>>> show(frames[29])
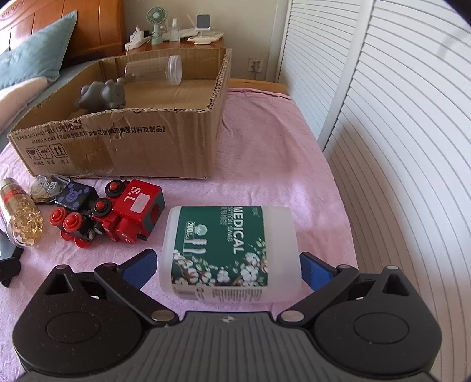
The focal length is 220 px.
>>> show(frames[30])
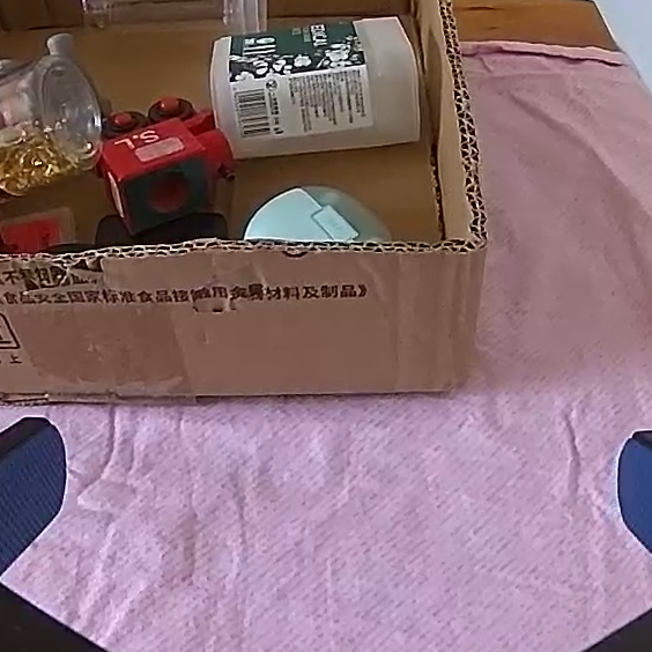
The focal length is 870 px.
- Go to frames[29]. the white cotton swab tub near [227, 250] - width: 0.082 meters
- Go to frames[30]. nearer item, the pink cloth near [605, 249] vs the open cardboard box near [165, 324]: the open cardboard box
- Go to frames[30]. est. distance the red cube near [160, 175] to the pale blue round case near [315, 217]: 0.060 meters
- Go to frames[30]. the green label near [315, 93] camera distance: 0.336 meters
